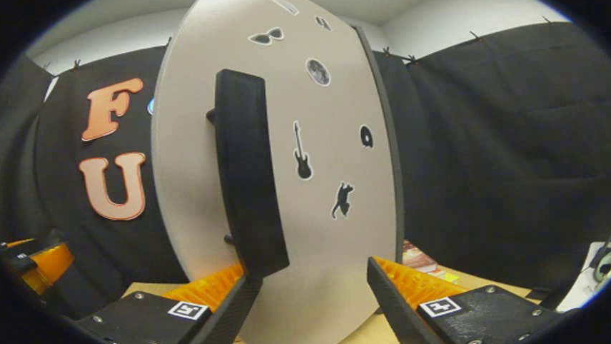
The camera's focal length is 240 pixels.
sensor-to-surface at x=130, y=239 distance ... 66.9 centimeters
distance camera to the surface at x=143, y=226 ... 69.3 centimeters
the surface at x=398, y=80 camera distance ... 112.9 centimeters
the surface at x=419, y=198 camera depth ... 109.1 centimeters
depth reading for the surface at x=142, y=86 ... 71.5 centimeters
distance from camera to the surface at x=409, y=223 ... 106.8 centimeters
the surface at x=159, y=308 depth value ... 6.4 centimeters
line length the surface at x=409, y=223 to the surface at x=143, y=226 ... 118.7 centimeters
